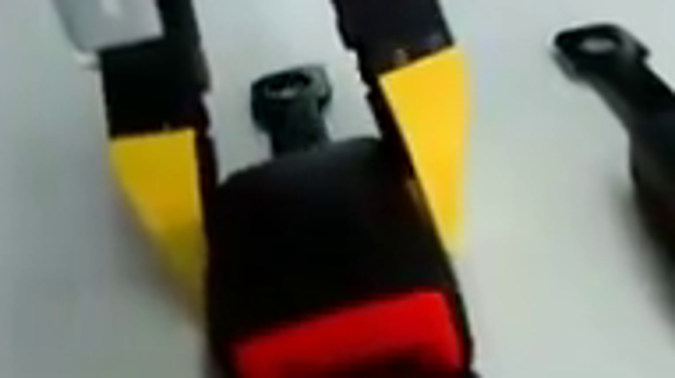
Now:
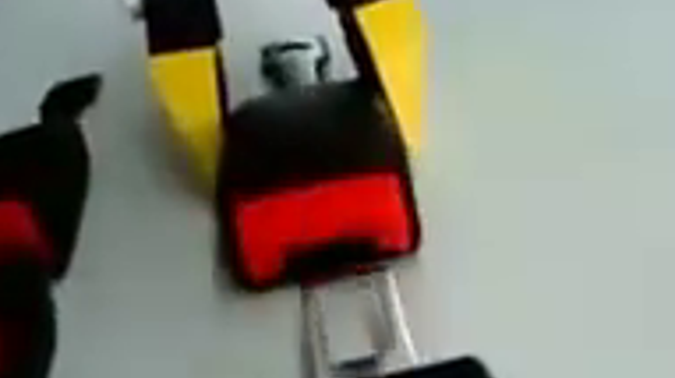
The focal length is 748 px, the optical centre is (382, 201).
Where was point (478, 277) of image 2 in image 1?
out of view
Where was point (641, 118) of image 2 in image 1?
out of view
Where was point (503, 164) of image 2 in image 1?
out of view
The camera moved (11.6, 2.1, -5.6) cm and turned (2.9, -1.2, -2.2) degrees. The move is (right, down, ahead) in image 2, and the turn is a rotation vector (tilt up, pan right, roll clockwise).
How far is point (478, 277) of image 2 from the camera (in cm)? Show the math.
Same point in image 1: out of view, so can't triangulate
Estimated depth: about 19.0 cm
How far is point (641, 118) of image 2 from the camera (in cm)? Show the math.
Same point in image 1: out of view, so can't triangulate
Estimated depth: about 24.4 cm
